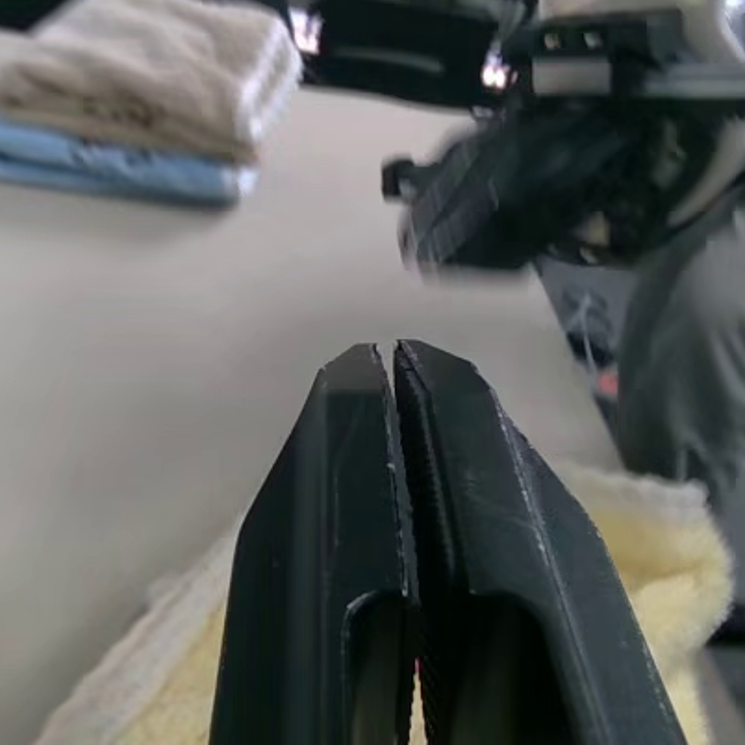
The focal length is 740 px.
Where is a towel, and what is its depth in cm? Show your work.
Location: (141, 63)
Edges: (30, 42), (289, 95)
Size in pixels = √((289 - 30)² + (95 - 42)²) = 264 px
True size ≈ 15.0 cm
Distance from the camera = focal length · true size / size in pixels = 740 · 15.0 / 264 = 42.0 cm
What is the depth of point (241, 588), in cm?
6.2
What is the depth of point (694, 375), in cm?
85.0
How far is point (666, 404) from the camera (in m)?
0.871
